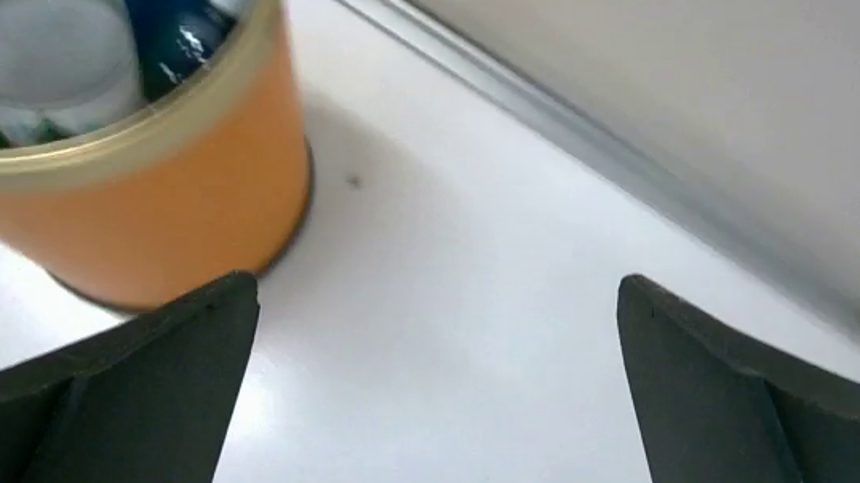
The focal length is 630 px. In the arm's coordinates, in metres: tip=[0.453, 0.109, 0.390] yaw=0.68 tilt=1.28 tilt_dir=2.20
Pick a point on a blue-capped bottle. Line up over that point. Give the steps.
Blue-capped bottle: pixel (202, 7)
Spot straight below the gripper: (373, 419)
Gap right in the image ≈ -0.123 m
Gap up in the image ≈ 0.215 m
Image right, in the arm's axes = (cos(yaw), sin(yaw)) = (cos(0.68), sin(0.68)) = (0.778, 0.629)
Image up, in the arm's axes = (-sin(yaw), cos(yaw)) = (-0.629, 0.778)
Move = gap right × image right + gap up × image up = -0.123 × (0.778, 0.629) + 0.215 × (-0.629, 0.778) = (-0.231, 0.090) m
New position = tip + move = (0.453, 0.109) + (-0.231, 0.090) = (0.222, 0.199) m
Distance to move = √((-0.231)² + 0.090²) = 0.248 m
Lined up before the move (within 0.02 m)? 0.248 ≥ 0.02, so no
